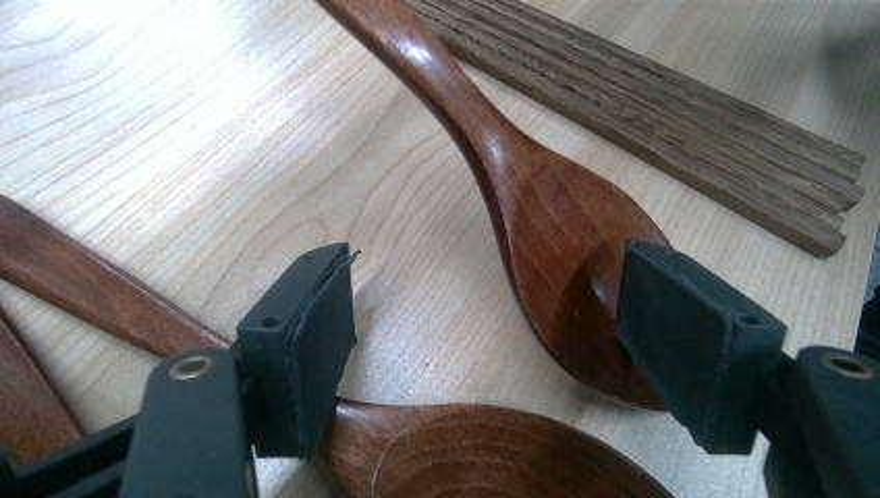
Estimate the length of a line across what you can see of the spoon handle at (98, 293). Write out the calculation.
Real size ≈ 1.3 cm
Opposite edges: (83, 318), (115, 268)
Size in pixels = √((115 − 83)² + (318 − 268)²) = 59 px
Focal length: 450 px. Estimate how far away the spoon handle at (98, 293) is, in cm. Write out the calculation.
Distance = focal length × real size ÷ size in pixels = 450 × 1.3 ÷ 59 = 9.9 cm
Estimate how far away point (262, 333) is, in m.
0.063
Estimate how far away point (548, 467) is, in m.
0.077
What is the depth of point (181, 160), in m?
0.128
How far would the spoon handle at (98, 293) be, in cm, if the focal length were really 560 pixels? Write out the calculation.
Distance = focal length × real size ÷ size in pixels = 560 × 1.3 ÷ 59 = 12.3 cm
